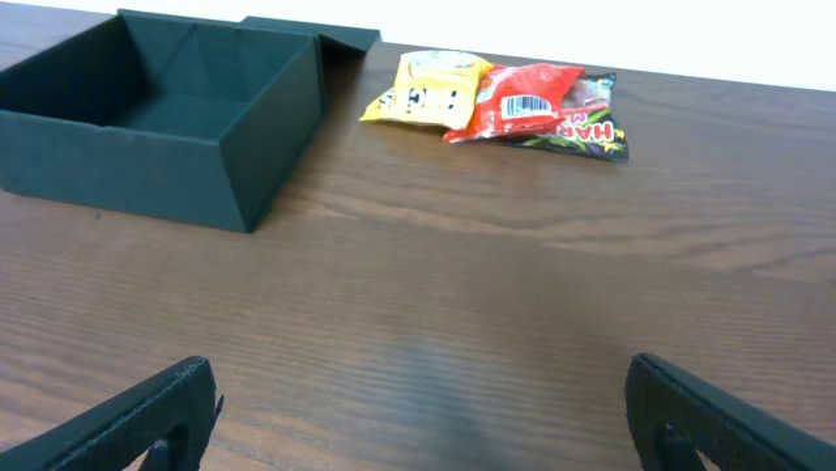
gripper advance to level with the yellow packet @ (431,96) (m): 0.35
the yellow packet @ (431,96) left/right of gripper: right
